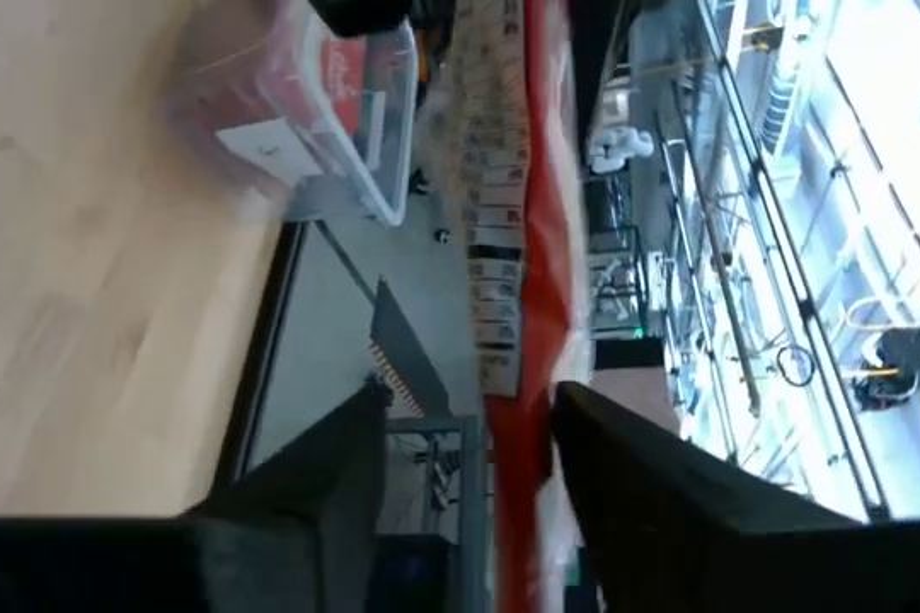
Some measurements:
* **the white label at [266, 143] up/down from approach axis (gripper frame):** up: 0.027 meters
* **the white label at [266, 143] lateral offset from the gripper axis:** left: 0.123 meters
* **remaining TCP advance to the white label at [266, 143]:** 0.337 meters
